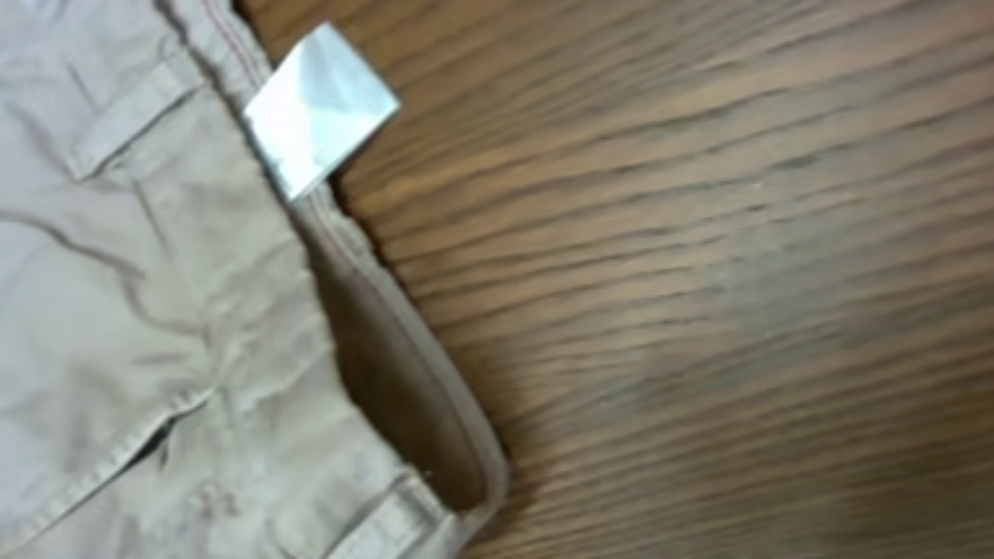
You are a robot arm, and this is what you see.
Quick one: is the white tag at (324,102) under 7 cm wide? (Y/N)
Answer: Y
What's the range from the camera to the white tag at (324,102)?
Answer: 25.3 cm
